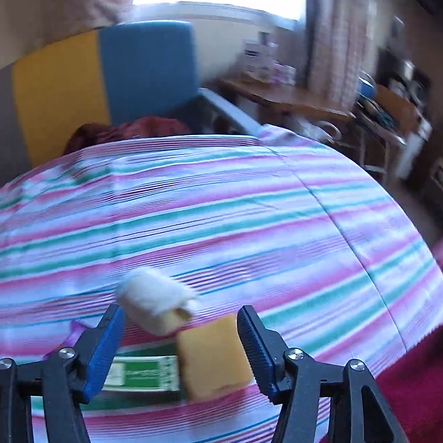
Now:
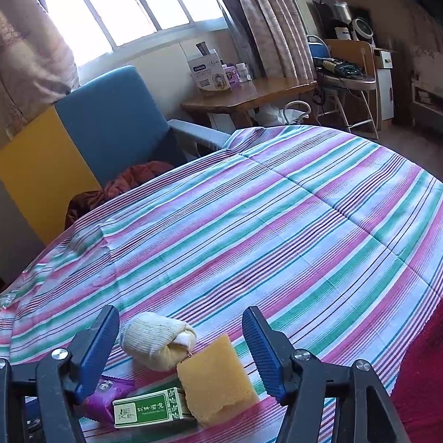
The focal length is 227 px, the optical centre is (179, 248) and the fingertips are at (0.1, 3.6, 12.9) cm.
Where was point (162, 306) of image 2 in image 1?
[164, 265]
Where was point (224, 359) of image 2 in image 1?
[229, 338]
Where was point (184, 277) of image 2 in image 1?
[192, 243]
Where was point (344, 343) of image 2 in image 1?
[325, 354]
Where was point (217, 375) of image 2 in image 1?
[222, 352]
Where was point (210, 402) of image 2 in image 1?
[211, 379]
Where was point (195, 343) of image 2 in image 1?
[198, 314]
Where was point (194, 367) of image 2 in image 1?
[199, 338]
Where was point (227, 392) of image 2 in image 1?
[229, 371]
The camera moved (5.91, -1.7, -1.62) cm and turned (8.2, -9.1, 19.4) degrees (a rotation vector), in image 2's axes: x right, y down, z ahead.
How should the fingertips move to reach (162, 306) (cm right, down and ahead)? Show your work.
In image 1: (164, 265)
Lens distortion: small
With the camera's turn undone = (164, 265) rotated by (-8.2, 9.1, -19.4) degrees = (212, 296)
Disparity in x = 212 - 162 = 50 px
Pixels from centre = 212 - 179 = 33 px
Depth = (focal length × move right - pixels from centre × move ahead) / disparity = (227 × 5.91 - 33 × (-1.62)) / 50 = (1341.57 - (-53.46)) / 50 = 1395.03 / 50 = 27.9 cm
Right of the camera ≈ -2.2 cm
Down from the camera ≈ 7.3 cm
Offset = (right, down, depth) - fingertips = (-2.2, 7.3, 27.9) - (0.1, 3.6, 12.9) = (-2.3, 3.7, 15.0) cm
Between the fingers? no
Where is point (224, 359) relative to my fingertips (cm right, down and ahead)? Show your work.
In image 1: (229, 338)
Lens distortion: large, but it mostly cancels out here
With the camera's turn undone = (229, 338) rotated by (-8.2, 9.1, -19.4) degrees = (310, 353)
Disparity in x = 310 - 224 = 86 px
Pixels from centre = 310 - 179 = 131 px
Depth = (focal length × move right - pixels from centre × move ahead) / disparity = (227 × 5.91 - 131 × (-1.62)) / 86 = (1341.57 - (-212.22)) / 86 = 1553.79 / 86 = 18.1 cm
Right of the camera ≈ 3.9 cm
Down from the camera ≈ 9.8 cm
Offset = (right, down, depth) - fingertips = (3.9, 9.8, 18.1) - (0.1, 3.6, 12.9) = (3.8, 6.2, 5.2) cm
Between the fingers? no
